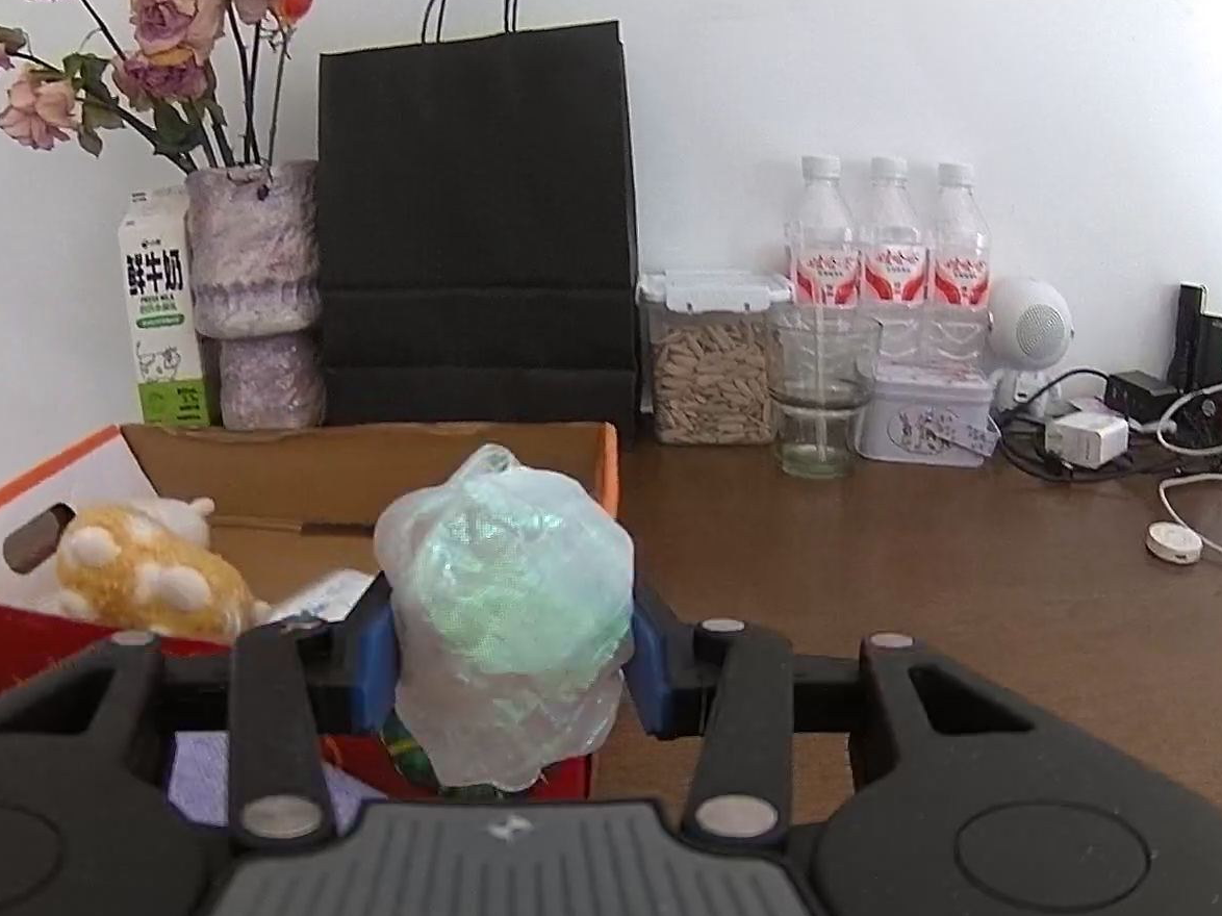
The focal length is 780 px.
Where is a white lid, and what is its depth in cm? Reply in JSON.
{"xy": [681, 290], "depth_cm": 56.7}
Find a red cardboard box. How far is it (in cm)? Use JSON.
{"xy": [300, 502], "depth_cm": 48.2}
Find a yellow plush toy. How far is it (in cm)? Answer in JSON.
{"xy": [137, 563], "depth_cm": 32.8}
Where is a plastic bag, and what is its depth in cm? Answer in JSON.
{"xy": [508, 567], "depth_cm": 11.6}
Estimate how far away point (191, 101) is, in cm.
56.9
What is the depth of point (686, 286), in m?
0.58
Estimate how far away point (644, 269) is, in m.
0.68
